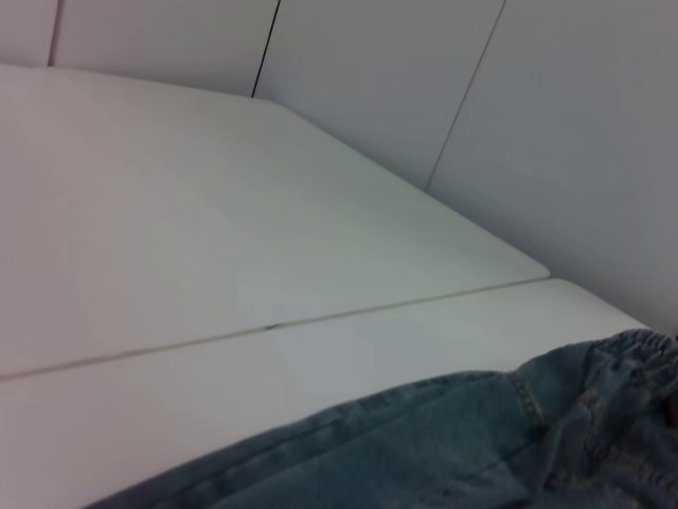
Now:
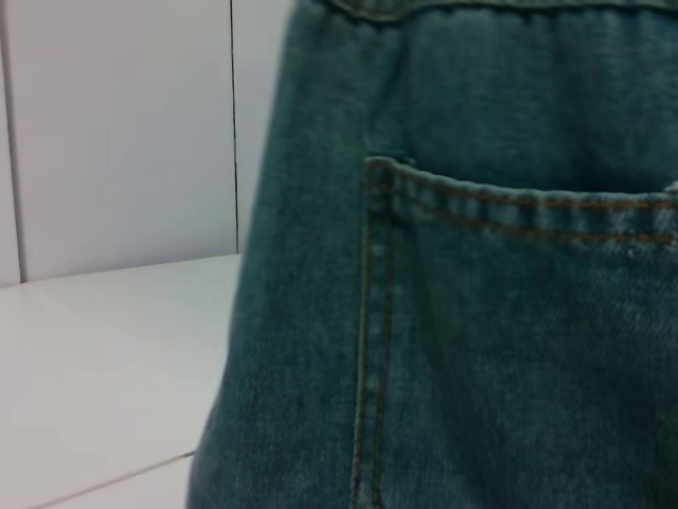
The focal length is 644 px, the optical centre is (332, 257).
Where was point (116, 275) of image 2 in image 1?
[143, 88]
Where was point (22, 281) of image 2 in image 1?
[49, 65]
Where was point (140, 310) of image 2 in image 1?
[181, 144]
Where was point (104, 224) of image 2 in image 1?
[141, 29]
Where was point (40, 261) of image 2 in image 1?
[71, 50]
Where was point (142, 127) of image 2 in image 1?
out of view
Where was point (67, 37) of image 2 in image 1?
out of view
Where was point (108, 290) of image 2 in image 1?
[141, 106]
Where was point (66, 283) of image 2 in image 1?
[95, 83]
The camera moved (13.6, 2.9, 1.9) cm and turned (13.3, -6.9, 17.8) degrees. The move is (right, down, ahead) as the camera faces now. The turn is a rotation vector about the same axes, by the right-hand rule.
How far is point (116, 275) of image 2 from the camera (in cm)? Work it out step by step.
In image 1: (143, 88)
Lens distortion: small
Without the rotation = (143, 88) rotated by (-13.3, 6.9, -17.8) degrees = (210, 292)
Disparity in x = 210 − 116 = 94 px
Pixels from centre = 210 − 332 = -122 px
Depth = (focal length × move right − pixels from centre × move ahead) / disparity = (644 × 13.6 − (-122) × 1.9) / 94 = (8758.4 − (-231.8)) / 94 = 8990.2 / 94 = 95.6 cm
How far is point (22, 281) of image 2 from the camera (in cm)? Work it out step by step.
In image 1: (49, 65)
Lens distortion: small
Without the rotation = (49, 65) rotated by (-13.3, 6.9, -17.8) degrees = (123, 299)
Disparity in x = 123 − 22 = 101 px
Pixels from centre = 123 − 332 = -209 px
Depth = (focal length × move right − pixels from centre × move ahead) / disparity = (644 × 13.6 − (-209) × 1.9) / 101 = (8758.4 − (-397.1)) / 101 = 9155.5 / 101 = 90.6 cm
